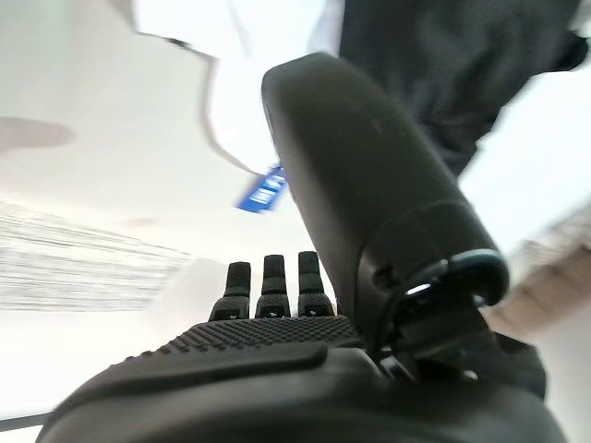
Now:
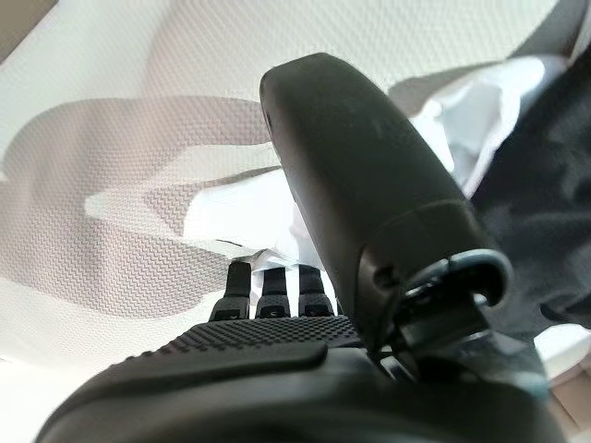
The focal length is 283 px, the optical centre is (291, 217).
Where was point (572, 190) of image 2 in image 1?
out of view
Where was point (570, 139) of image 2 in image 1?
out of view
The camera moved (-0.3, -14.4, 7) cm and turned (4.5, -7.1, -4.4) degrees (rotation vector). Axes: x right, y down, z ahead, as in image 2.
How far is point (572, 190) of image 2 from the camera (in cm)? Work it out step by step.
Same point in image 1: out of view, so can't triangulate
Estimated depth ≈ 13.2 cm
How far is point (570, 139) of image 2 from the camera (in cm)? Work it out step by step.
Same point in image 1: out of view, so can't triangulate
Estimated depth ≈ 13.2 cm
